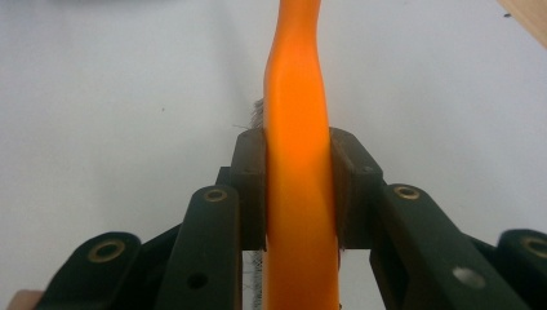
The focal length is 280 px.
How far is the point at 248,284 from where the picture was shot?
0.494ft

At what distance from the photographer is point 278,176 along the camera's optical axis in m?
0.084

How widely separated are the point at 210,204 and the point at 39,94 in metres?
0.207

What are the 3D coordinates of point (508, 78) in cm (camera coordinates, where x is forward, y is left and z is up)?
(21.1, -17.9, 5.8)

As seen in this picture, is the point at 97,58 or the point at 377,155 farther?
the point at 97,58

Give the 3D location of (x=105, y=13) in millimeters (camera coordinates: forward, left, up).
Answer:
(227, 137, 115)

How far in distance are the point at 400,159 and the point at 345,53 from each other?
0.300ft

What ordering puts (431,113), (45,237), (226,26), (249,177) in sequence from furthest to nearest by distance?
(226,26) > (431,113) > (45,237) > (249,177)

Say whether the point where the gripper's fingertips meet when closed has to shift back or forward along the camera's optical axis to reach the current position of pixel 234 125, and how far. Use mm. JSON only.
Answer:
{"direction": "forward", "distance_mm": 80}

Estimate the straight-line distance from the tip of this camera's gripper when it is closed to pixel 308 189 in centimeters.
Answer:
2.9

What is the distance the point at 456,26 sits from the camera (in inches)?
9.00

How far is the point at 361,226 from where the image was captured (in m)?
0.078

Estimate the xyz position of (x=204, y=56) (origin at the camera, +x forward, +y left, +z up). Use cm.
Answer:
(21.3, 5.2, 7.5)

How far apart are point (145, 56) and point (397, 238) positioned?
0.710 ft

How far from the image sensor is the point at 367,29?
0.225 m

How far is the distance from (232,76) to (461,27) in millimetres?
191

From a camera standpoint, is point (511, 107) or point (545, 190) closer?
point (545, 190)

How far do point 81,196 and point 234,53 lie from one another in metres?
0.143

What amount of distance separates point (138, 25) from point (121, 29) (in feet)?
0.043

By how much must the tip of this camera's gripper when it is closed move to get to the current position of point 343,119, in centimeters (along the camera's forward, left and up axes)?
(8.3, -4.0, 3.1)

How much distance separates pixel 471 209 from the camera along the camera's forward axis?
6.85 inches

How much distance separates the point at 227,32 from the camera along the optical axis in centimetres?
22.1

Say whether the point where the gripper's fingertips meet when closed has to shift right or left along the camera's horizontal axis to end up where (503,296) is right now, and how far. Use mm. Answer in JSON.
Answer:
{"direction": "right", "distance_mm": 27}

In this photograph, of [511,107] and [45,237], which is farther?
[511,107]

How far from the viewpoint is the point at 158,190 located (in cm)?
17.5

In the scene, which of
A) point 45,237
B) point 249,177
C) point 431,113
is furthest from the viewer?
point 431,113

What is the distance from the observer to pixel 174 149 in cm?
18.5
